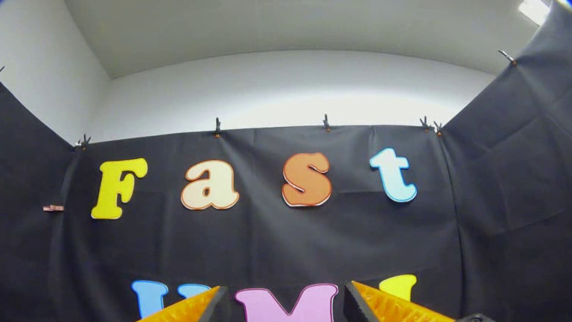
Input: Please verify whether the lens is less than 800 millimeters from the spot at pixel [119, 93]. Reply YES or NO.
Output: NO.
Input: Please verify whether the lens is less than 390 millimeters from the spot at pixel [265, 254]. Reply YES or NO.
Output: NO.
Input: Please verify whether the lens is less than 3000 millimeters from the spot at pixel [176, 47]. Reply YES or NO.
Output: YES.
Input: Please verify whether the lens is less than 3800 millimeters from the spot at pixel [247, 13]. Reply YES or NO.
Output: YES.
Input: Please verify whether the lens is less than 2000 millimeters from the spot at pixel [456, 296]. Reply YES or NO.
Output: YES.
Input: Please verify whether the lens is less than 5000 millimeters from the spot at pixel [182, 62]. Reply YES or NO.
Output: YES.
